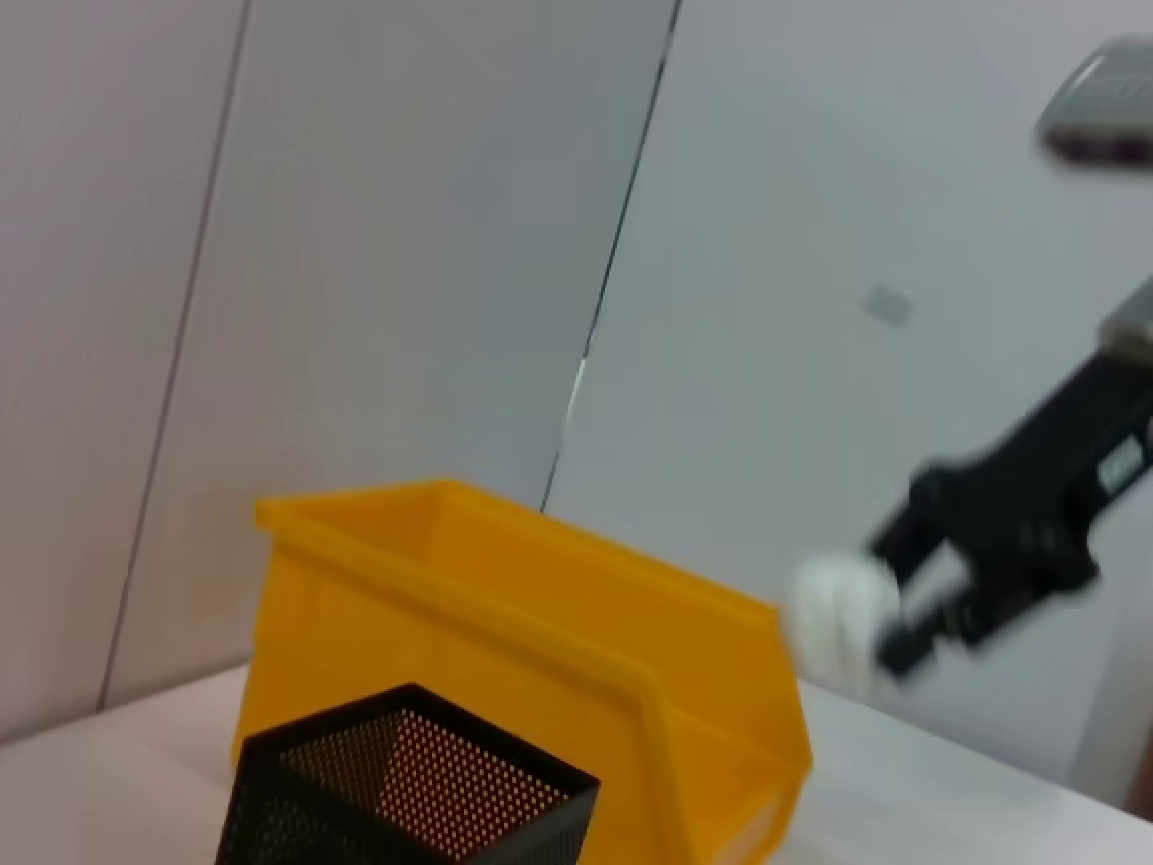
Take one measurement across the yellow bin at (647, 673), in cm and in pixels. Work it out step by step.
Actual size ≈ 23.2 cm
Edge pixels: (263, 603), (790, 817)
Size in the image = √((790 - 263)² + (817 - 603)²) = 569 px
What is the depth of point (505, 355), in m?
0.753
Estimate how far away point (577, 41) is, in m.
0.704
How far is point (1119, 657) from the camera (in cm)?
243.1
